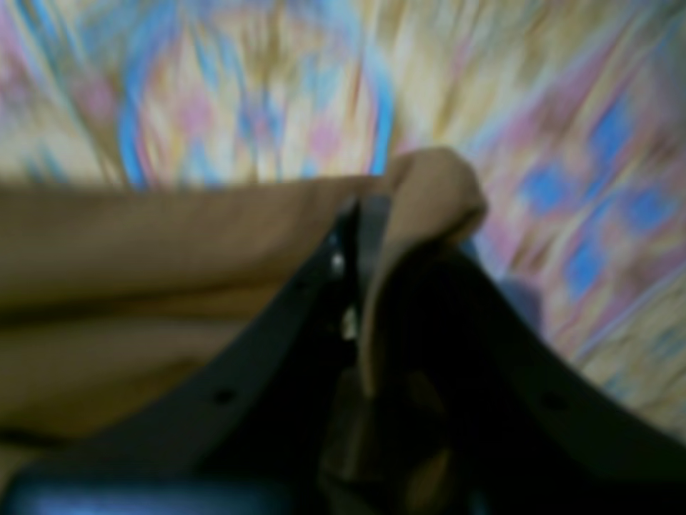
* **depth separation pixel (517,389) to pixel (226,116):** 0.079 m.
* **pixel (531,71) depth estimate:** 0.133 m.
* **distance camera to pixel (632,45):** 0.132 m.
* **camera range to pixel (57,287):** 0.122 m.
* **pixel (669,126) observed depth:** 0.133 m.
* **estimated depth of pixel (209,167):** 0.136 m.
